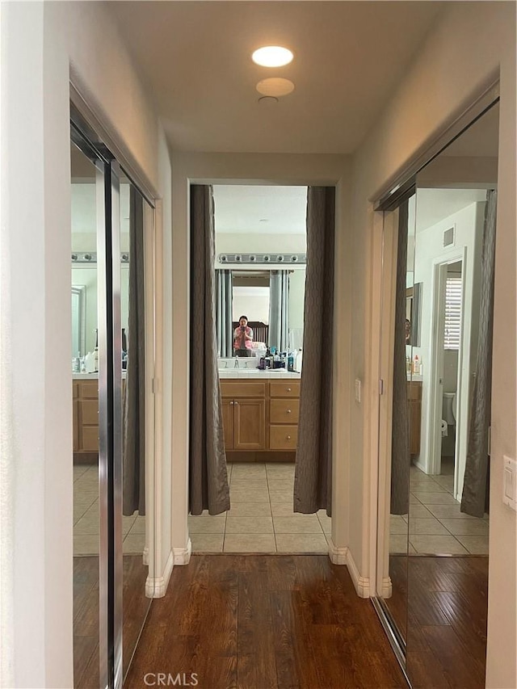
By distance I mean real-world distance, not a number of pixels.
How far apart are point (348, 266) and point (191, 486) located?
1669 millimetres

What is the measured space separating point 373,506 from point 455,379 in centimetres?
118

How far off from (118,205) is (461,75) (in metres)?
1.18

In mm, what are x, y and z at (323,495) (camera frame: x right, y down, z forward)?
(416, 966, 3227)

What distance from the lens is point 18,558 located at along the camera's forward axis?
87 centimetres

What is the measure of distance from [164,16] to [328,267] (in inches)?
71.8

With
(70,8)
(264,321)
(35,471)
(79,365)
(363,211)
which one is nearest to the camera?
(35,471)

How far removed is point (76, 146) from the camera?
55.8 inches

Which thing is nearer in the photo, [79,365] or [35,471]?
[35,471]

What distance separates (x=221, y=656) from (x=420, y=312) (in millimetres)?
1656

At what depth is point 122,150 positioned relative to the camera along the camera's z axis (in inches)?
68.0

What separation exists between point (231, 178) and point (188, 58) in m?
1.03

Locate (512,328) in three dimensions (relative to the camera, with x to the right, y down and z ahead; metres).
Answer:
(0.55, -0.04, 1.10)

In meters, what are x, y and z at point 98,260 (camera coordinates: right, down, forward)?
(-0.51, -0.27, 1.61)

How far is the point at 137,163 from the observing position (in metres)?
1.90

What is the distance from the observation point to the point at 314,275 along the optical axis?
315cm

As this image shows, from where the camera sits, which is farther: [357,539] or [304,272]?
[304,272]

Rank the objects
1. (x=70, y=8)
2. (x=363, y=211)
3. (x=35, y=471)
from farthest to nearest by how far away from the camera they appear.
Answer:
(x=363, y=211), (x=70, y=8), (x=35, y=471)

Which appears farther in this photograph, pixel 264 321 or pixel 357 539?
pixel 264 321

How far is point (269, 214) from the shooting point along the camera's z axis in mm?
4938

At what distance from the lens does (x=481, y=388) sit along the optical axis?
144 centimetres

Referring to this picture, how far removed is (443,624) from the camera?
1698mm

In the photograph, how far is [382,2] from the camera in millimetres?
1511
